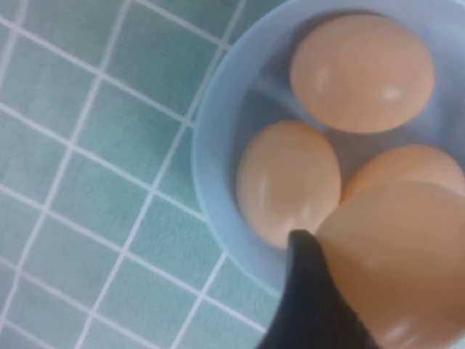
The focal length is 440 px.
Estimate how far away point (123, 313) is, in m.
0.249
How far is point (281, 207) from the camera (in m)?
0.172
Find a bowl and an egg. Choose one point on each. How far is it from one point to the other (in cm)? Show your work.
Bowl: at (249, 96), depth ≈ 19.5 cm
Egg: at (362, 70), depth ≈ 15.8 cm
Offset across the image ≈ 3.8 cm
Depth offset = 19.5 - 15.8 = 3.7 cm
Distance = sqrt(offset across the image^2 + depth offset^2) = sqrt(3.8^2 + 3.7^2) = 5.3 cm
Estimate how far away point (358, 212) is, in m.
0.112
